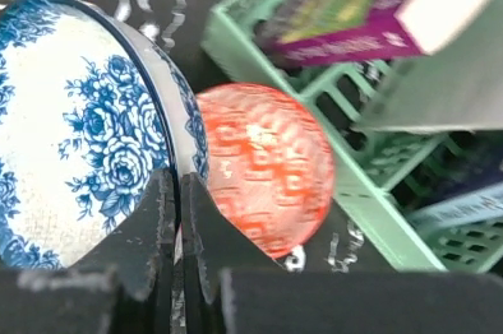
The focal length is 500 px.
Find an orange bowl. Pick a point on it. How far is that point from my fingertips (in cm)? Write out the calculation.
Where the fingertips would meet: at (179, 182), depth ≈ 14.9 cm
Orange bowl: at (270, 149), depth ≈ 36.7 cm
Forward = object depth − fingertip depth = 36.7 − 14.9 = 21.8 cm
Right of the fingertips ≈ 6.4 cm
Down from the fingertips ≈ 0.4 cm
Total distance = √(forward² + right² + down²) = √(21.8² + 6.4² + 0.4²) = 22.7 cm
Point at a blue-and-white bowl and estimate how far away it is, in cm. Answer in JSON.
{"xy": [79, 108], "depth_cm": 19.7}
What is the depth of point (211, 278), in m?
0.072
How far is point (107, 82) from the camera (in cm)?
18.5
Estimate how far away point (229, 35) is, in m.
0.343
